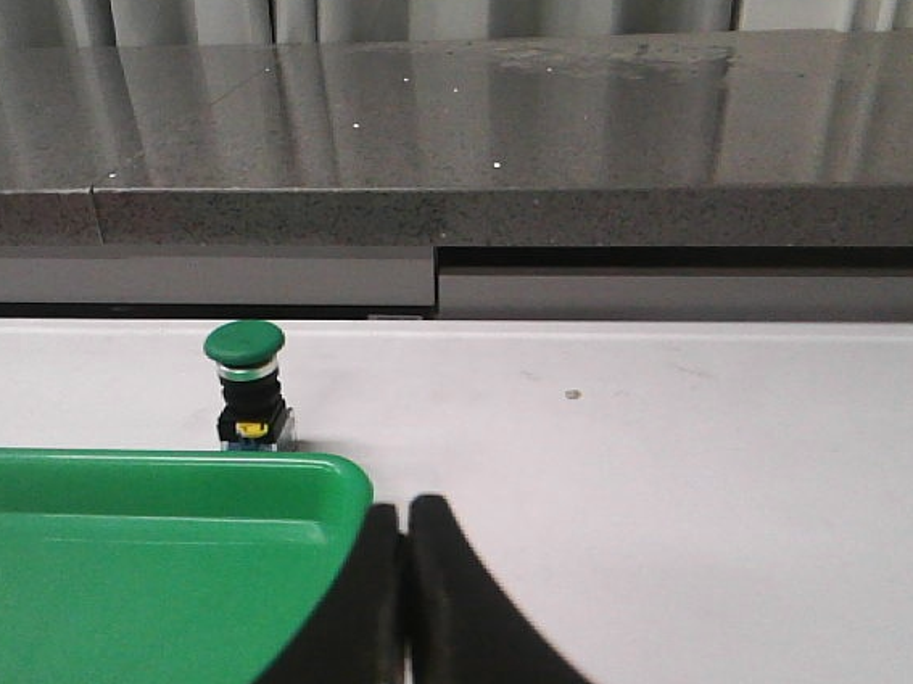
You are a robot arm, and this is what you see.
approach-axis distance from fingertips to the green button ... 25 centimeters
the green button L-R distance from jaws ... 8 centimeters left
